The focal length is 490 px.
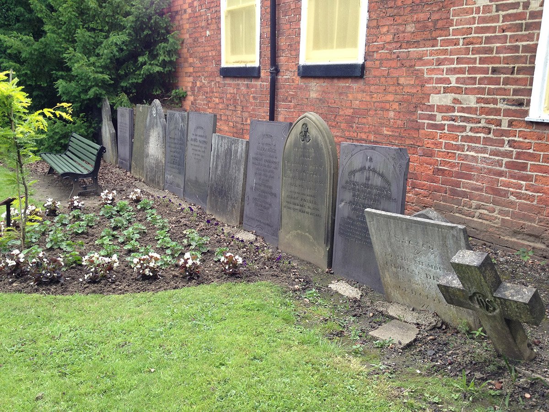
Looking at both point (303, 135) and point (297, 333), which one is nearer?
point (297, 333)

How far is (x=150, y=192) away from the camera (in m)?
9.03

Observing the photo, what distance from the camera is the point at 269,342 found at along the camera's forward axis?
151 inches

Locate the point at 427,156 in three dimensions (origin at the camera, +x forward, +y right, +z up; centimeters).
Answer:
(608, 188, 61)

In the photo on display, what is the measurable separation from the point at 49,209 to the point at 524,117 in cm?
634

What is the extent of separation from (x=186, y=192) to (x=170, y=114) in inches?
60.0

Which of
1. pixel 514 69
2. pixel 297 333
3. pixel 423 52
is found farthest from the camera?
pixel 423 52

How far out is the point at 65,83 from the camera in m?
11.4

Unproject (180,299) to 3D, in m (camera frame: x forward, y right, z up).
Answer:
(4.63, -0.89, -0.88)

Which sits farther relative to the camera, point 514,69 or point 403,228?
point 514,69

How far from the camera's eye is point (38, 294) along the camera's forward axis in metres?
4.75

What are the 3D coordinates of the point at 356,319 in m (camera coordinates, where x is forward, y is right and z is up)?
(4.27, 0.71, -0.98)

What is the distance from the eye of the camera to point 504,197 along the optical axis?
5.24m

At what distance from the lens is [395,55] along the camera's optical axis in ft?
20.8

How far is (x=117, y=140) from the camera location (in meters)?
11.6

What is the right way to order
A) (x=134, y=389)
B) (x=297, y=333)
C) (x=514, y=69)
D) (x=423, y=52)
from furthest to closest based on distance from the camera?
1. (x=423, y=52)
2. (x=514, y=69)
3. (x=297, y=333)
4. (x=134, y=389)

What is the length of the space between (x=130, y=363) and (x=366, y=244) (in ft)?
8.08

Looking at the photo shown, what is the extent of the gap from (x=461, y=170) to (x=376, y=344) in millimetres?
2744

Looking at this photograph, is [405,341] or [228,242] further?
[228,242]

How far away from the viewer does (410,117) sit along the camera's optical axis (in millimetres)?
6250

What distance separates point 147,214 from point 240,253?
7.39ft

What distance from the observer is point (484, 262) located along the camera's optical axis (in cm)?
301

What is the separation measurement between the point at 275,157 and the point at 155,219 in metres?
2.14
